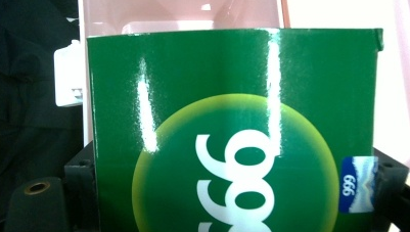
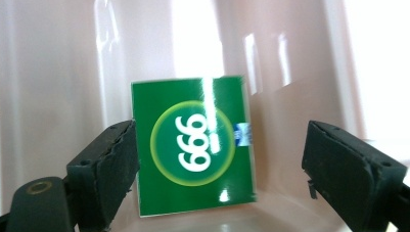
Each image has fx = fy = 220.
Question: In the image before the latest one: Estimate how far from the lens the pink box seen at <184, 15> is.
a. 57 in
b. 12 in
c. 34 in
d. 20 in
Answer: b

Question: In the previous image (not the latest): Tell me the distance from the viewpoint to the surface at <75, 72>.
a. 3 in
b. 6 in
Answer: b

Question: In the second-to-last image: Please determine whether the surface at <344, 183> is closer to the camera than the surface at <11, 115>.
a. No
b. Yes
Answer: b

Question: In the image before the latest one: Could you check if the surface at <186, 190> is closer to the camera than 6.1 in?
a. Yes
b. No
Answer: a

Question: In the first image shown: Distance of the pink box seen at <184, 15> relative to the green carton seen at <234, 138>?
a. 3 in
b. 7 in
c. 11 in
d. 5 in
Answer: c

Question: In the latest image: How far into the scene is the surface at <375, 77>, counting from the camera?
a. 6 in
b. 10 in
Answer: b

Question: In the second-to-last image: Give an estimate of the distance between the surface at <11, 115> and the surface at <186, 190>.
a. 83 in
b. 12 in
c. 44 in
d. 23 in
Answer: b

